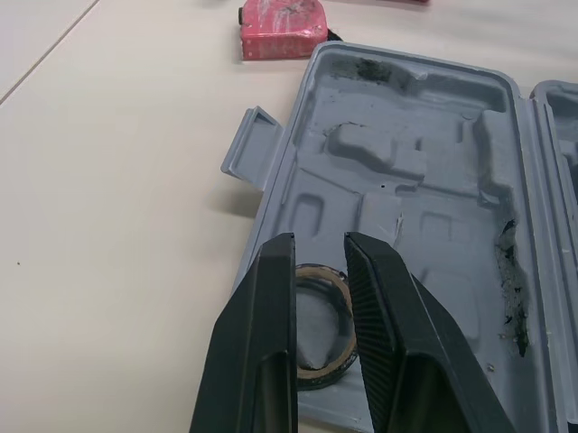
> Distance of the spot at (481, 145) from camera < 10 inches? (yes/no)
yes
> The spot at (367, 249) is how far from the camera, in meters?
Roughly 0.083 meters from the viewpoint.
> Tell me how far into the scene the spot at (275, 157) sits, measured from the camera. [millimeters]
Around 164 millimeters.
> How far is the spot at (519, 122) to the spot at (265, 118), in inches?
Roughly 5.5 inches in a straight line.
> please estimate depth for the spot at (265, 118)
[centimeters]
16.7 centimeters.
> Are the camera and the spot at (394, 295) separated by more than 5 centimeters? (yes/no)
yes
